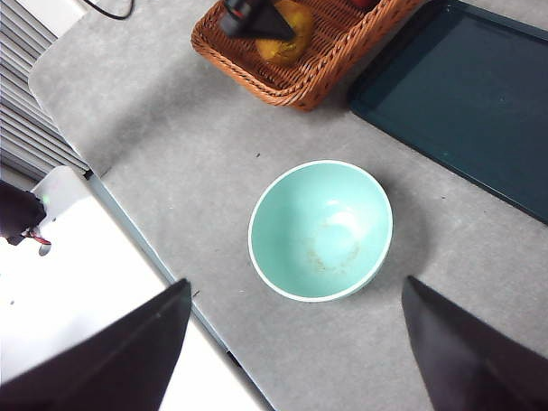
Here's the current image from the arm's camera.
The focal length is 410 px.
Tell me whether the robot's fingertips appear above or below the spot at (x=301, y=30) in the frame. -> below
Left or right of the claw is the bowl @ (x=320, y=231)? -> right
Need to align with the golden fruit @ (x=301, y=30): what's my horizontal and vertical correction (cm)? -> 0.6 cm right and 7.7 cm up
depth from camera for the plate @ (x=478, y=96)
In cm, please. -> 37.9 cm
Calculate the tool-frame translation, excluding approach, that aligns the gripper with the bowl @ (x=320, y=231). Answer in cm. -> 2.3 cm right and 9.8 cm down
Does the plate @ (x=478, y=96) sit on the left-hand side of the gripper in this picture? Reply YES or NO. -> NO
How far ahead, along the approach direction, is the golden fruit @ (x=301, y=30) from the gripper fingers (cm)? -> 35.7 cm
